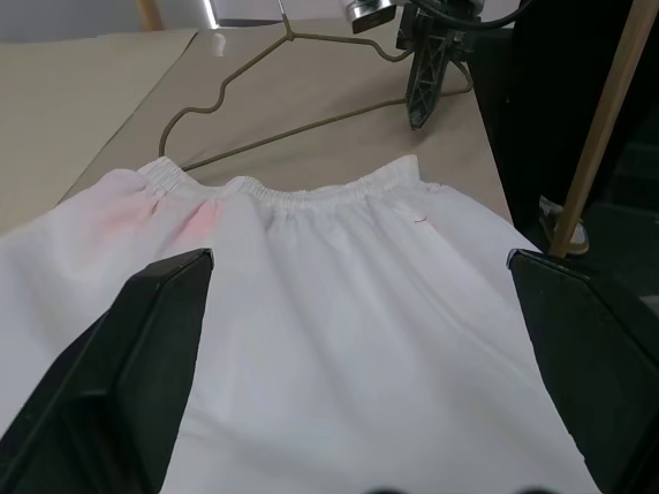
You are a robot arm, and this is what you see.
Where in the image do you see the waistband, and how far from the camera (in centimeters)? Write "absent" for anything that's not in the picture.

(245, 187), 35.7 centimetres

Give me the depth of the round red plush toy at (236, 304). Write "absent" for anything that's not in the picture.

absent

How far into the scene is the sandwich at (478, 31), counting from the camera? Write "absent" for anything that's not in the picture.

absent

